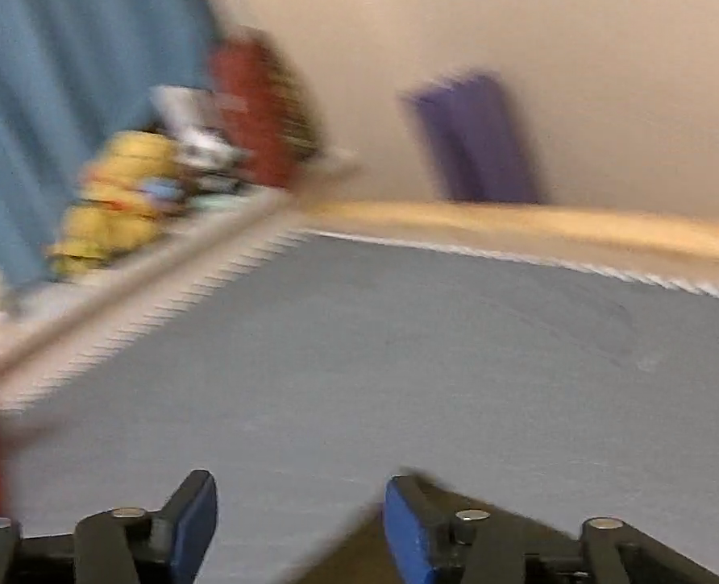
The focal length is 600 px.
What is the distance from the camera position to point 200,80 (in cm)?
189.7

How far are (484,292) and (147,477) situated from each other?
0.516 meters

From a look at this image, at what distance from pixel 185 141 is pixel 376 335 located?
3.096 feet

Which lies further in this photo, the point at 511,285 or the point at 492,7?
the point at 492,7

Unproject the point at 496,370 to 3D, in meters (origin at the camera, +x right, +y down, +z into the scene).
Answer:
(0.150, 0.084, 0.643)

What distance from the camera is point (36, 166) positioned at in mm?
1711

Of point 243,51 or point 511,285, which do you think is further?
point 243,51

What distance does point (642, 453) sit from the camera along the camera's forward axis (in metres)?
0.440

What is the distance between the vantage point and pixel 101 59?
1.765 meters

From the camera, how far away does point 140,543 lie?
0.088 metres

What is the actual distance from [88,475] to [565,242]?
742 millimetres

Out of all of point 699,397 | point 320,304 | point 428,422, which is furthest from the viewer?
point 320,304

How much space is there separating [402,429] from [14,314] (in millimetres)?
1208

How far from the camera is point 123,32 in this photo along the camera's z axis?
5.800ft

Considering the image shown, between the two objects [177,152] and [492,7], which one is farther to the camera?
[177,152]

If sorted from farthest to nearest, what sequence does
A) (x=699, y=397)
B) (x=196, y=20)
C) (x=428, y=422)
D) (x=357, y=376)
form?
(x=196, y=20)
(x=357, y=376)
(x=428, y=422)
(x=699, y=397)

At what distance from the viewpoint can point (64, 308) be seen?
1223 millimetres

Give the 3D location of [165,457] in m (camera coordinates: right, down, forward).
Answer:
(-0.254, 0.216, 0.746)

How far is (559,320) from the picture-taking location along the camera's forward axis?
68.2cm

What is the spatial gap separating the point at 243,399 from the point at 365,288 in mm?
312

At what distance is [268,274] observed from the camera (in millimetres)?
1310

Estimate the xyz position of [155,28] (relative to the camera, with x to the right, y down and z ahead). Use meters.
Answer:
(-0.663, -0.903, 1.823)

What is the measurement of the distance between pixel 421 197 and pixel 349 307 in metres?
0.651
